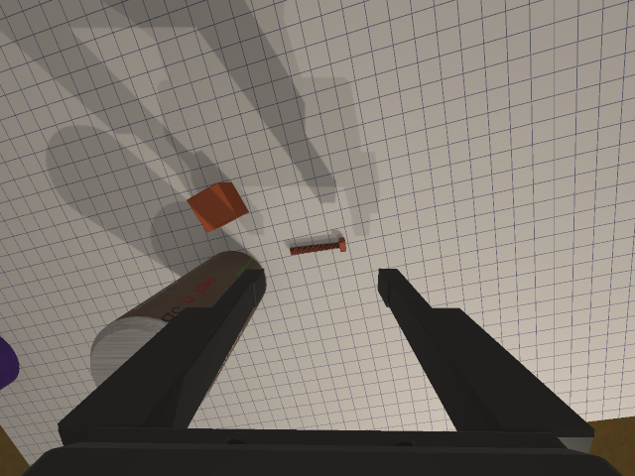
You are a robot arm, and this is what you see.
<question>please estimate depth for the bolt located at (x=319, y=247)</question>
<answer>Around 8.4 inches.</answer>
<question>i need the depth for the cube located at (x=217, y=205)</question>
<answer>Around 7.4 inches.</answer>
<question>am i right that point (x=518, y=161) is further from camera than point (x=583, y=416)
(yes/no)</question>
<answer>No.</answer>
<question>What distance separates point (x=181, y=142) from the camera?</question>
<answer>Around 8.1 inches.</answer>
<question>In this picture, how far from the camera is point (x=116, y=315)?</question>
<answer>Around 10.1 inches.</answer>
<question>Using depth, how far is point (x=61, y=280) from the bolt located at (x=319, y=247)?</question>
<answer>Around 11.3 inches.</answer>
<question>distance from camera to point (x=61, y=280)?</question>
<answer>Around 9.8 inches.</answer>
